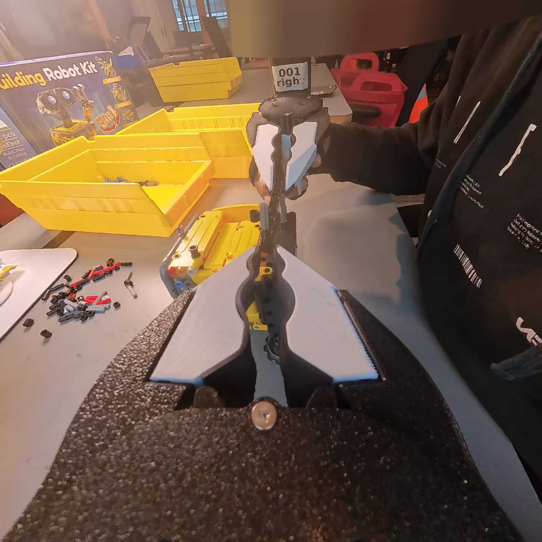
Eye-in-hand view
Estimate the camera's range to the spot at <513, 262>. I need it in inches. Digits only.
6.5
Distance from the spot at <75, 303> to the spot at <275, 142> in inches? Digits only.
12.6
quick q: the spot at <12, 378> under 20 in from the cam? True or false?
true
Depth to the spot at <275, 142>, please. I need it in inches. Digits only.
9.6
